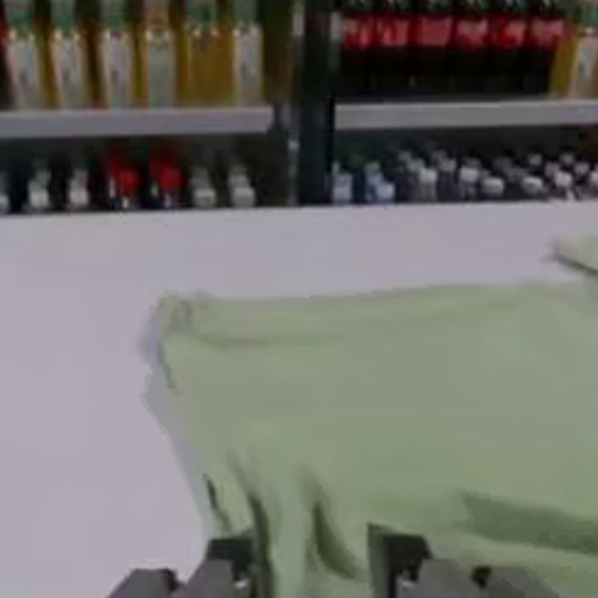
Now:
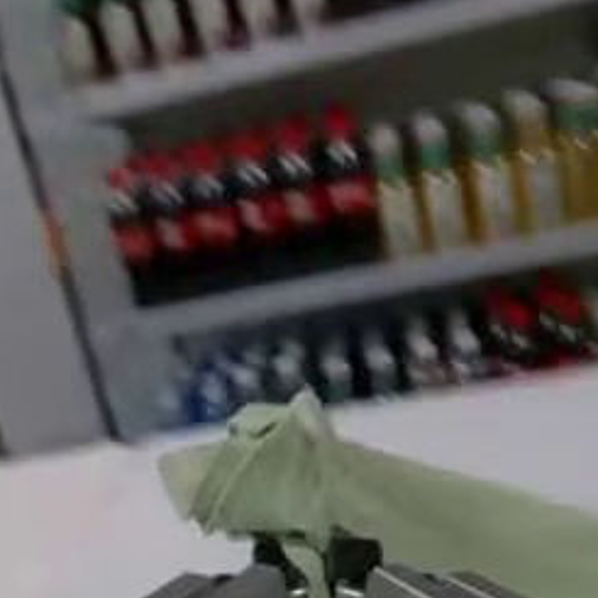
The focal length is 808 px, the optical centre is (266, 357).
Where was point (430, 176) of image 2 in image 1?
[58, 33]
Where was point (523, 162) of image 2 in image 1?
[144, 37]
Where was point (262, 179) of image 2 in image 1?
out of view
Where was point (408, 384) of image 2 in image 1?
hidden
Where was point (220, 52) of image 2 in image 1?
out of view
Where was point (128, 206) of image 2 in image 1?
out of view
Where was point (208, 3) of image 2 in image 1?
out of view
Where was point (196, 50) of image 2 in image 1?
out of view
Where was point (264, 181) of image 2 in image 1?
out of view
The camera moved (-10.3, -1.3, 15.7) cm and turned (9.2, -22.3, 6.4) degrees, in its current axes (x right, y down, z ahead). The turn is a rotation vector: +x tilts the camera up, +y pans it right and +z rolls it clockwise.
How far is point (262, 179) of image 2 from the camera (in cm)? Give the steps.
Same point in image 1: out of view, so can't triangulate
Depth ≈ 125.3 cm
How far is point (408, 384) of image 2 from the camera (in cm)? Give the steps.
Same point in image 1: hidden, so can't triangulate
Depth ≈ 133.6 cm
